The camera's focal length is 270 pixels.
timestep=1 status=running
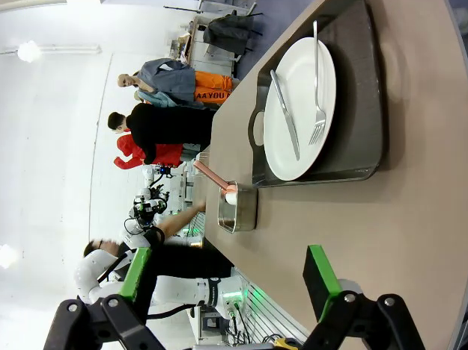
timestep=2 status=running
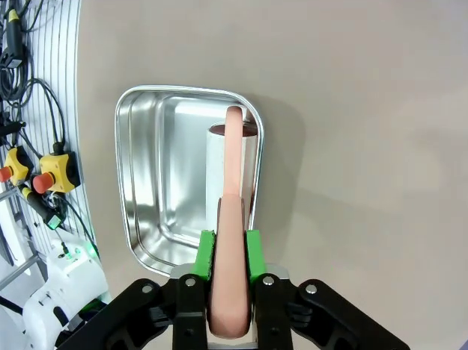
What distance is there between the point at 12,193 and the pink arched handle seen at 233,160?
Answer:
Roughly 34 inches
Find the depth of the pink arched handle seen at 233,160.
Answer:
Roughly 7 inches
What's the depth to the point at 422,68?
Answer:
Roughly 7 inches
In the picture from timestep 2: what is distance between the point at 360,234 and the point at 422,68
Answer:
Roughly 6 inches
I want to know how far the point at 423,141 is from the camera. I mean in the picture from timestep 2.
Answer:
Roughly 8 inches
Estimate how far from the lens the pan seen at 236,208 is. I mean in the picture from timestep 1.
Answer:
Roughly 24 inches
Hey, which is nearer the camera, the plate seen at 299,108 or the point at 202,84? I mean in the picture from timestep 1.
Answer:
The plate seen at 299,108
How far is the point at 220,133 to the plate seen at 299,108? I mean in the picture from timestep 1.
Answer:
Roughly 27 inches
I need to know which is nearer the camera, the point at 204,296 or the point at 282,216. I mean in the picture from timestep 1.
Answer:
The point at 282,216
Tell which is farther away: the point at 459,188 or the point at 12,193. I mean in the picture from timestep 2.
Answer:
The point at 12,193
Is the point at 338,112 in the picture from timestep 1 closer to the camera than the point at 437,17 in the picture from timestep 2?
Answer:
Nope
